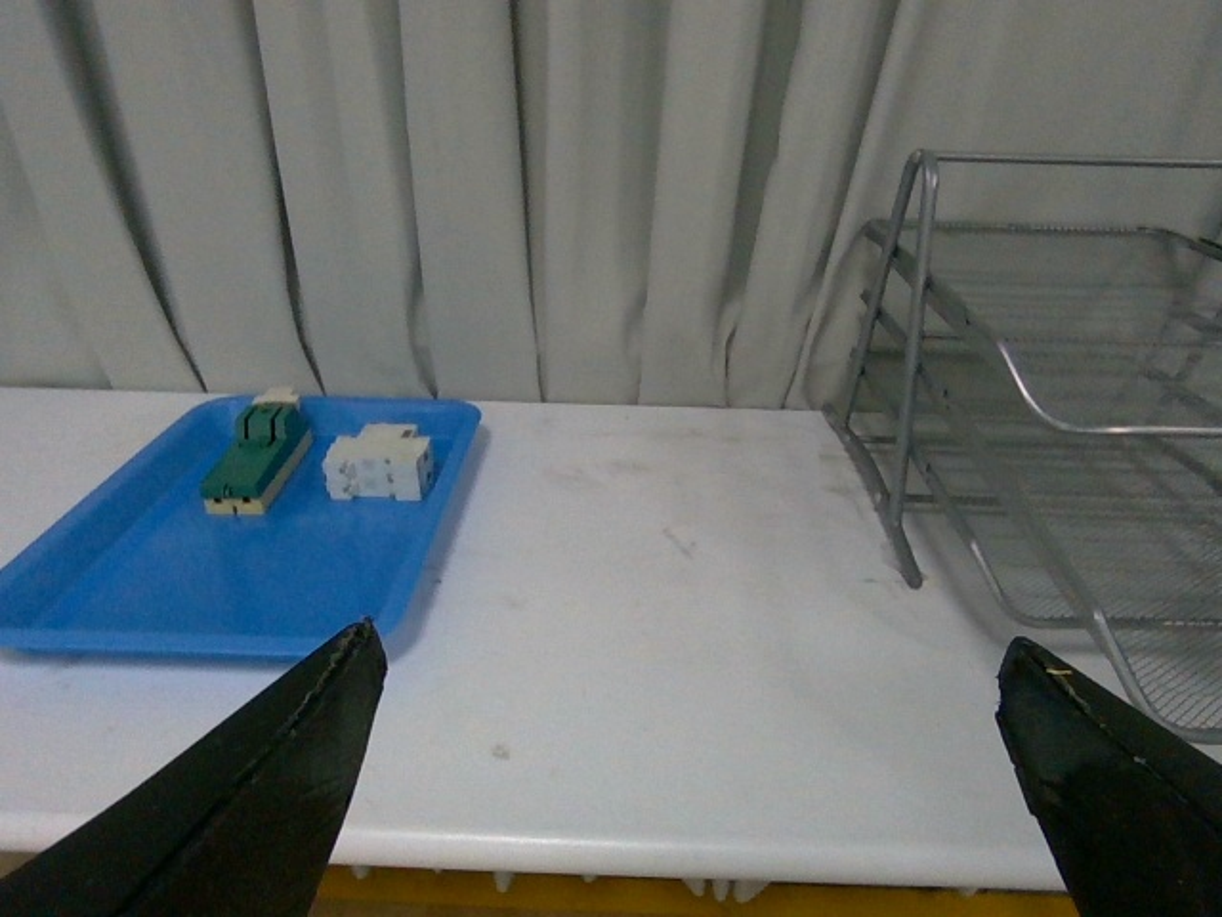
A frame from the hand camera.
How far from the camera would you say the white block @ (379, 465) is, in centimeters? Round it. 59 centimeters
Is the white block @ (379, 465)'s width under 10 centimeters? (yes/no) yes
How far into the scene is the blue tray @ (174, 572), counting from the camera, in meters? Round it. 0.53 meters
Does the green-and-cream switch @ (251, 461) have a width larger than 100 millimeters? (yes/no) no
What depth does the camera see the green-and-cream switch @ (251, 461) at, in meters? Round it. 0.60 meters
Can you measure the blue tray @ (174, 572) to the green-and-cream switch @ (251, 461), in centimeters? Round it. 11 centimeters
